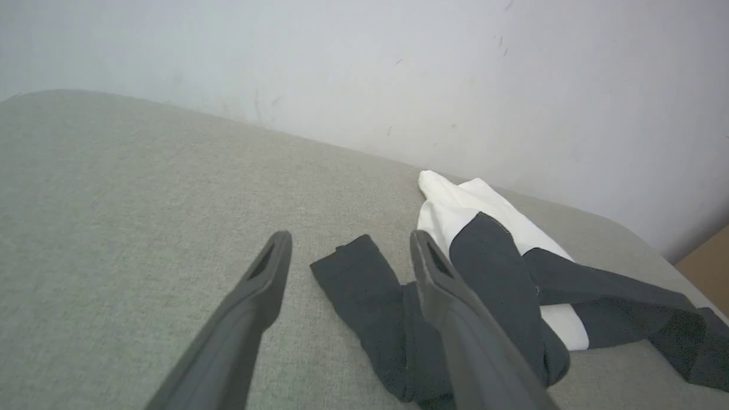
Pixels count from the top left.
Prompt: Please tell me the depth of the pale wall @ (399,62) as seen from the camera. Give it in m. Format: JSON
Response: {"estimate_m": 0.511}

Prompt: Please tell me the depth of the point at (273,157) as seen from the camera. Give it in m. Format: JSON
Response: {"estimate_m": 0.356}

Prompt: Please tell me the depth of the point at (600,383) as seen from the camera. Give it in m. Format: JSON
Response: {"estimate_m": 0.232}

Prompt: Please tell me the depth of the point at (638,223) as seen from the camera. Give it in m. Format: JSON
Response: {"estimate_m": 0.804}

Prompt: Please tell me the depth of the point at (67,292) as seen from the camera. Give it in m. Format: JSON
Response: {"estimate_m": 0.171}

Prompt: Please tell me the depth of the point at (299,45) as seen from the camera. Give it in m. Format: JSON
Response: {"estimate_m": 0.484}

